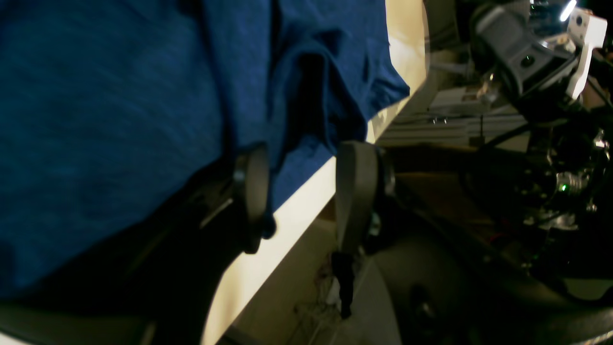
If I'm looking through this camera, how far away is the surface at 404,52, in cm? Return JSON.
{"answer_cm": 37.7}

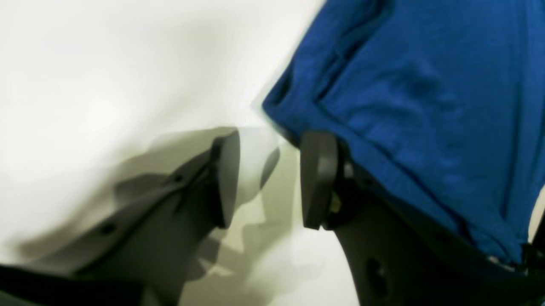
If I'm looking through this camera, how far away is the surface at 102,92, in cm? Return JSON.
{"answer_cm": 9.3}

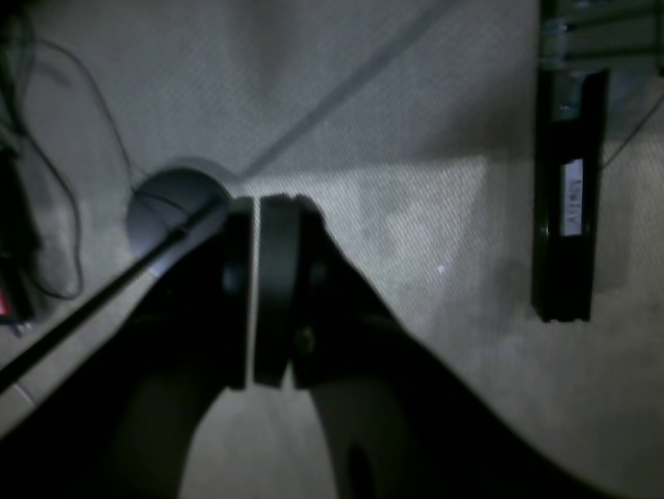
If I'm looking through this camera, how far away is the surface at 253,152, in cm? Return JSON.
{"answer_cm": 26.6}

